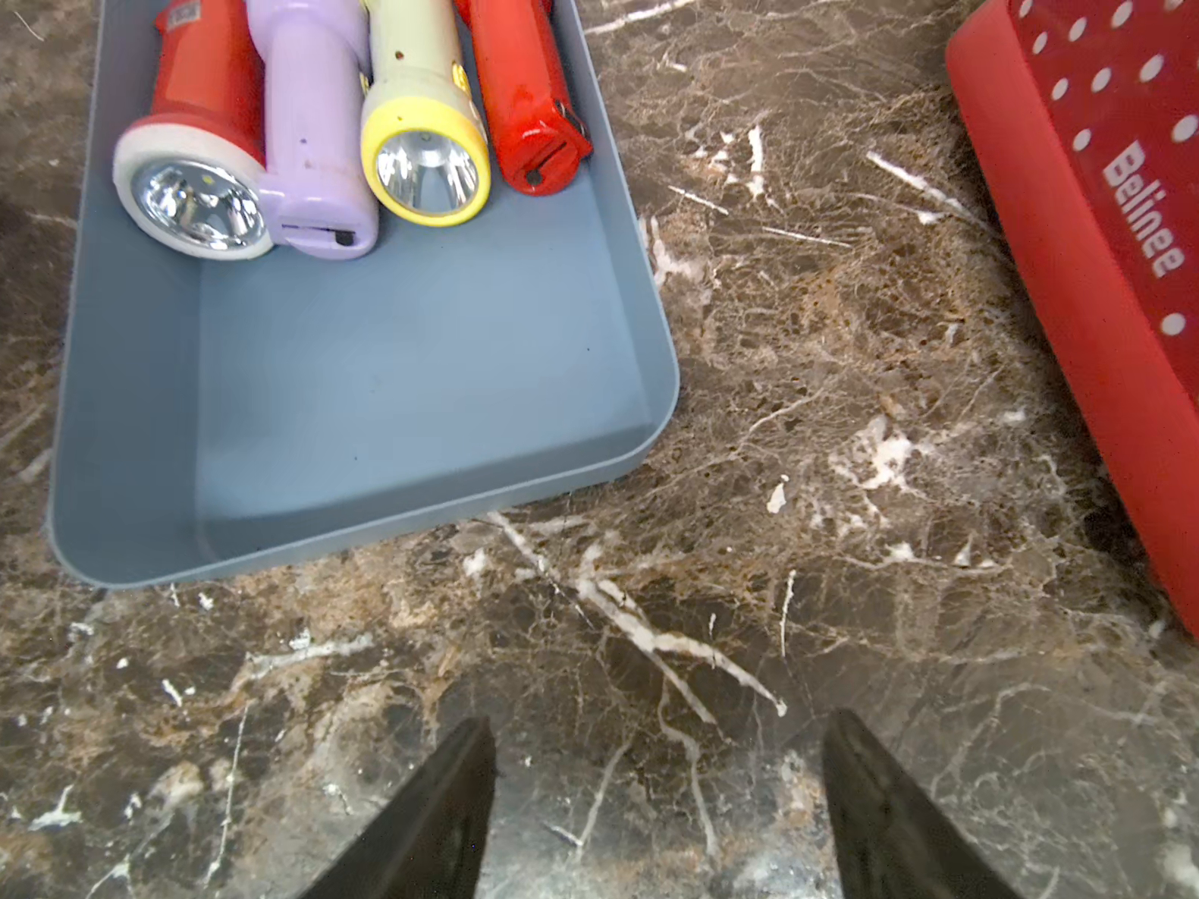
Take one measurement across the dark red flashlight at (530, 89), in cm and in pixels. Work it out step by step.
Physical size ≈ 3.4 cm
Edges: (484, 102), (565, 80)
Size in the image = √((565 - 484)² + (102 - 80)²) = 84 px
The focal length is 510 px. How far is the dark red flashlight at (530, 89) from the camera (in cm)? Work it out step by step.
Distance from the camera = focal length × physical size / size in the image = 510 × 3.4 / 84 = 20.6 cm
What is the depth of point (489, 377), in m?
0.20
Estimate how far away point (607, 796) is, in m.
0.16
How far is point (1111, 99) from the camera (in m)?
0.17
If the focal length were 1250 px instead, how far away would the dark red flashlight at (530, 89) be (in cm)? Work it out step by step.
Distance from the camera = focal length × physical size / size in the image = 1250 × 3.4 / 84 = 50.6 cm
